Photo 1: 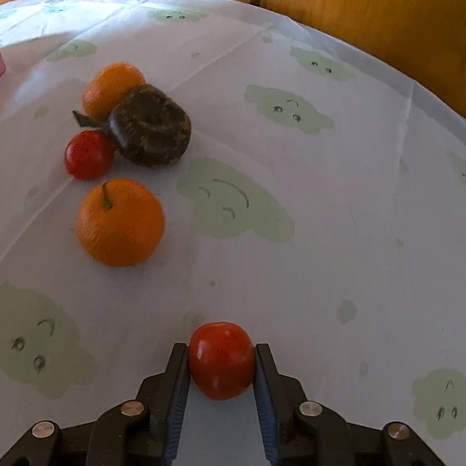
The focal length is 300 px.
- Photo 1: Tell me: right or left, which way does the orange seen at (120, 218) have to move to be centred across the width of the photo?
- Right
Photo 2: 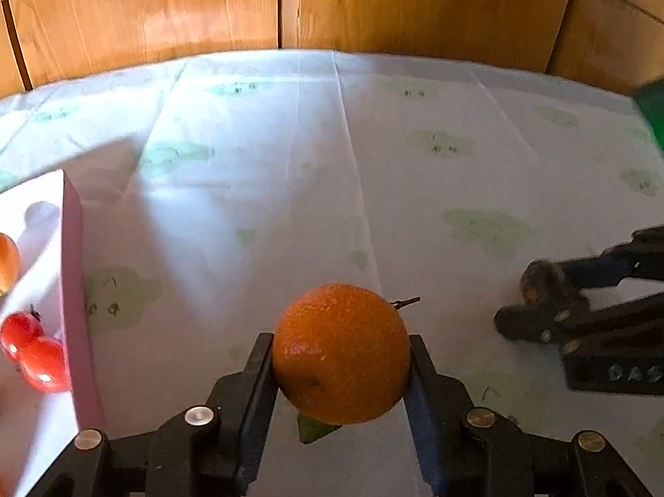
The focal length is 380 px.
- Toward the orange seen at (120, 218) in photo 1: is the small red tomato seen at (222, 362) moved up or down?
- Up
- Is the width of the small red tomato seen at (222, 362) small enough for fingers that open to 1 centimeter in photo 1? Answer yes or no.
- No
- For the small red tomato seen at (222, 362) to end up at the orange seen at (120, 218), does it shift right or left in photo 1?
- Left
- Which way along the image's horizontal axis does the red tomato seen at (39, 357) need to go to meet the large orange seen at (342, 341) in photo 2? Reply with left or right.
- Right
